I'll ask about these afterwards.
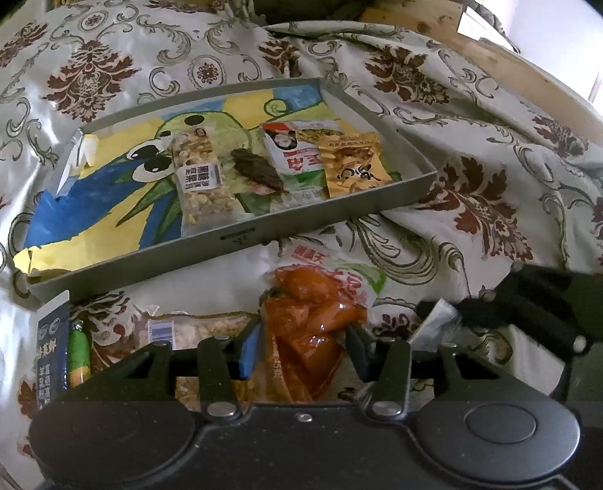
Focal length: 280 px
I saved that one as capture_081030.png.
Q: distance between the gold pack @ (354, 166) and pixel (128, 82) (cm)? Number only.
36.3
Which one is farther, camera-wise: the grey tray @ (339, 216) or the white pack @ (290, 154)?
white pack
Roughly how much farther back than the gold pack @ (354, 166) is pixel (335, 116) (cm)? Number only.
10.0
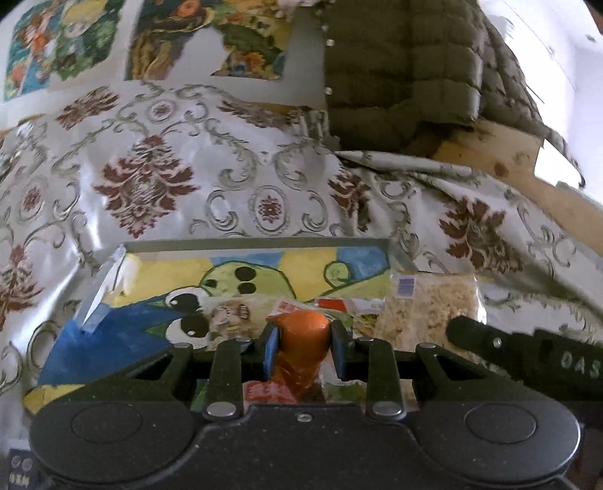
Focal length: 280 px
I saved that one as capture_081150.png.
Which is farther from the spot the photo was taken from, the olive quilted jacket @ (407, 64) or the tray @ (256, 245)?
olive quilted jacket
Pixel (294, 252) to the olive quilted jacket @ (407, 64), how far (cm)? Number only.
48.9
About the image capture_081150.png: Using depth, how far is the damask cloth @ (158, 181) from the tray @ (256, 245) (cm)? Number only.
19.3
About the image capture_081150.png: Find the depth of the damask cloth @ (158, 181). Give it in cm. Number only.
37.4
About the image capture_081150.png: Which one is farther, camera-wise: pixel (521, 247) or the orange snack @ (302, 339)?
pixel (521, 247)
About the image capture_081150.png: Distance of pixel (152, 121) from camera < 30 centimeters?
no
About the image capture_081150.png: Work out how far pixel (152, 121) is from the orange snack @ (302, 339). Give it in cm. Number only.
49.0
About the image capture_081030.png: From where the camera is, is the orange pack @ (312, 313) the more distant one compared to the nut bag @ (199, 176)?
no
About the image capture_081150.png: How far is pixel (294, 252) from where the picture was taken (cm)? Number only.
34.9
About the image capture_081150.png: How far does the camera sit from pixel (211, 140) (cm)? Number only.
43.9
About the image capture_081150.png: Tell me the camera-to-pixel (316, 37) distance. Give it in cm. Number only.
74.9
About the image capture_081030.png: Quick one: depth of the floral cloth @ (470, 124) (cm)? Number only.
28.3
